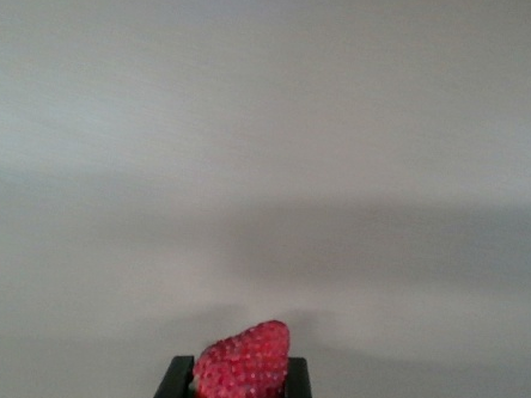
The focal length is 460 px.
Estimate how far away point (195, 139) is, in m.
0.170
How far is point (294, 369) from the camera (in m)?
0.147
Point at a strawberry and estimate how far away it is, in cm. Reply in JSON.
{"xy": [240, 371], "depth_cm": 13.0}
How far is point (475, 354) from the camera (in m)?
0.173
